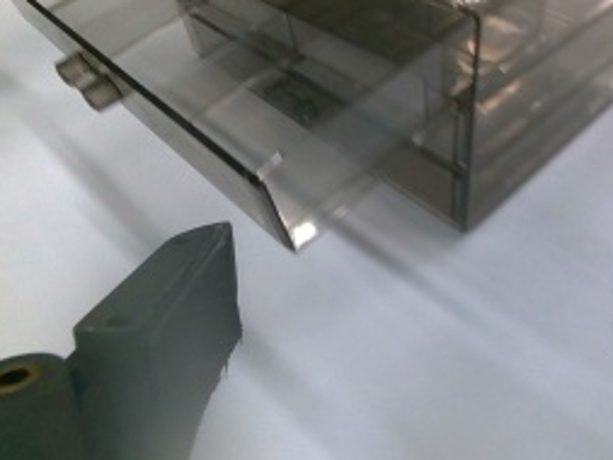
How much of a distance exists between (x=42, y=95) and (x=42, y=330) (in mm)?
190

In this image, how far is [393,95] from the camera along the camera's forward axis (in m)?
0.16

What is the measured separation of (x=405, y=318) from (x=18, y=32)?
389 millimetres

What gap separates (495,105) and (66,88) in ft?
0.95

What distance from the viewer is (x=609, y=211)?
216 millimetres

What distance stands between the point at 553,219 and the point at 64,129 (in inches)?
11.10

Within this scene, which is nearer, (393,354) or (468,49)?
(468,49)

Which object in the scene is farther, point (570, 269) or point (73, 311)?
point (73, 311)

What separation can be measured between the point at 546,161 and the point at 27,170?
0.914 feet

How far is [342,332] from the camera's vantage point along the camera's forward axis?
20.8 centimetres

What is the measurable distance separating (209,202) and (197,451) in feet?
0.40

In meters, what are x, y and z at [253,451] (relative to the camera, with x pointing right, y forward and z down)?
(-0.018, 0.186, 0.077)

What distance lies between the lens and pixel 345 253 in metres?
0.23

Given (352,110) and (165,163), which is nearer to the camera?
(352,110)

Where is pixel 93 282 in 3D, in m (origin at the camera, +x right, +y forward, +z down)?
(-0.095, 0.251, 0.023)

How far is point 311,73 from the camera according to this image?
0.25 m

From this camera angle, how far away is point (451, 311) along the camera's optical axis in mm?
203

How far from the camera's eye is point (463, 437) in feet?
0.57

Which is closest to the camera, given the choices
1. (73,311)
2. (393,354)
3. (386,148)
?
(386,148)

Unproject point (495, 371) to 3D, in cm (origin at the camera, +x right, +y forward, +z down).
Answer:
(6.8, 18.4, 5.1)

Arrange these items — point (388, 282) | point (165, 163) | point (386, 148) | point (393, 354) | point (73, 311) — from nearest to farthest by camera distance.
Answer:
point (386, 148) < point (393, 354) < point (388, 282) < point (73, 311) < point (165, 163)

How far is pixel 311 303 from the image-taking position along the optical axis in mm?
219

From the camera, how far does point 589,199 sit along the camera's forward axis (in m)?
0.22
